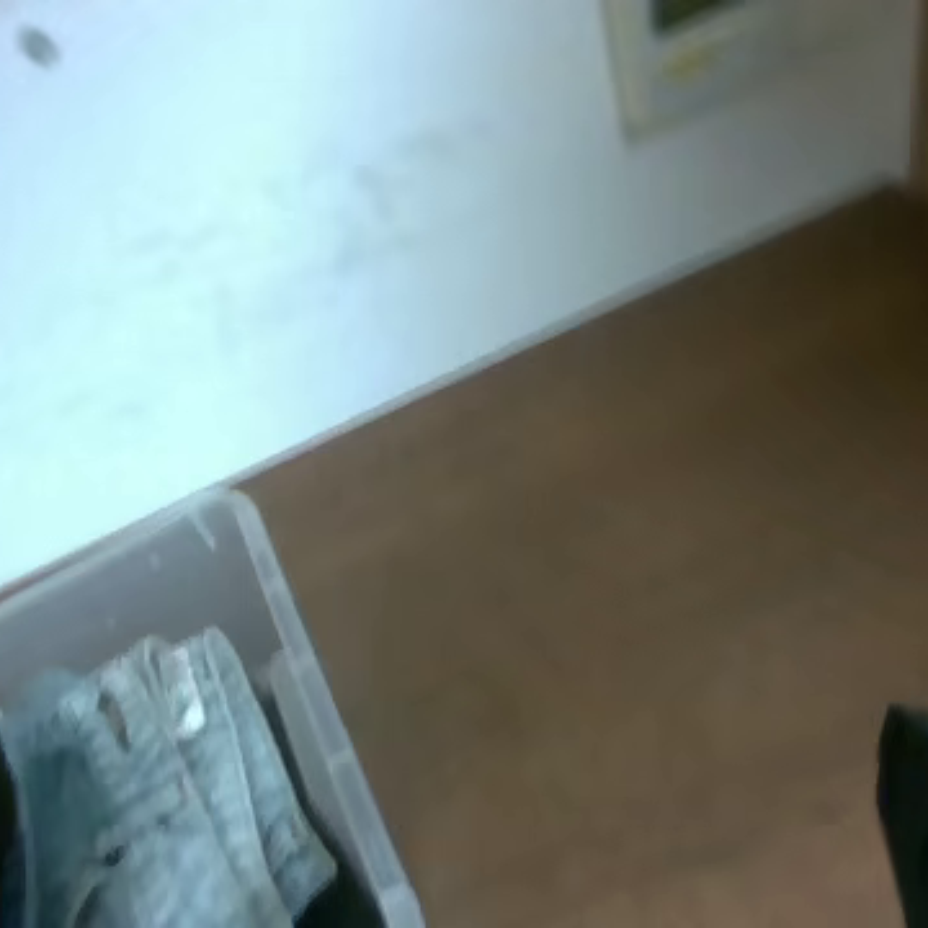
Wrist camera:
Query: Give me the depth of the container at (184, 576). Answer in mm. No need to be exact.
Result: 465 millimeters.
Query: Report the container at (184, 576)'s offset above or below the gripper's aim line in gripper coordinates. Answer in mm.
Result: 180 millimeters down.
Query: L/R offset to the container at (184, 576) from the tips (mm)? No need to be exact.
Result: 126 millimeters left.
